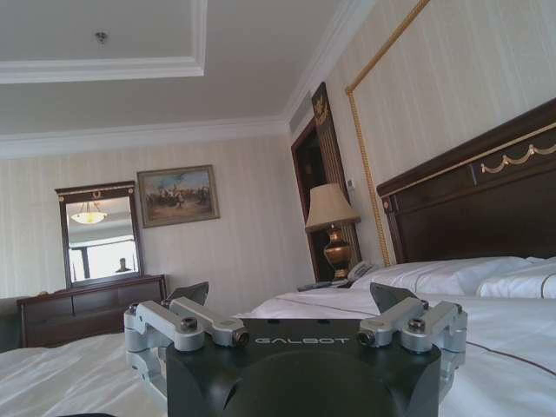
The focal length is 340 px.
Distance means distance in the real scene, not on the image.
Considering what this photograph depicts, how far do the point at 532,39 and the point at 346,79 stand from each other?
4.769 ft

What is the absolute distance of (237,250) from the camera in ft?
11.987

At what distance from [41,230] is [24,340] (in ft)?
3.475

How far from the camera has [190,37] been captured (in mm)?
2610

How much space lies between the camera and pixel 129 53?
2.636 metres

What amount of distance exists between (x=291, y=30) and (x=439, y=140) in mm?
1503

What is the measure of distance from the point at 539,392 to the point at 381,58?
6.974 feet

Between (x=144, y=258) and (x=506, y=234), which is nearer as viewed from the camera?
(x=506, y=234)

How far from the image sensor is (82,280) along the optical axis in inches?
127.08

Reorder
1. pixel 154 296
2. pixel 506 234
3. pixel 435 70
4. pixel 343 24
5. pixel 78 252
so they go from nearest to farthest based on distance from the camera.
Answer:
pixel 506 234 < pixel 435 70 < pixel 343 24 < pixel 154 296 < pixel 78 252

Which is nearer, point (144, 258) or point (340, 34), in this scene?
point (340, 34)

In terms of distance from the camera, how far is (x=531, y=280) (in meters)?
0.842

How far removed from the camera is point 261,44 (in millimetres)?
2670

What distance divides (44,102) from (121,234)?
134.1cm

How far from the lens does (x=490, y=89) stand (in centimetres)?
139.4

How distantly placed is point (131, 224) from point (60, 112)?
1208mm

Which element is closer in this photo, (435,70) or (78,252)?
(435,70)

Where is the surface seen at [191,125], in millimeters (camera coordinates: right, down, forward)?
(-922, -952, 3776)

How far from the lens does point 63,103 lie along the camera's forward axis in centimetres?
294.3

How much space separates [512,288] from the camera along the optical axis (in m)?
0.874

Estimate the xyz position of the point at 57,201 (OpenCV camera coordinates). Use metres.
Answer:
(-2.153, -0.091, 3.351)

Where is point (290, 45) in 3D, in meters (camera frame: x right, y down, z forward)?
(0.131, -1.345, 2.749)

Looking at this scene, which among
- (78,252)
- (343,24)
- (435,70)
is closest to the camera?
(435,70)
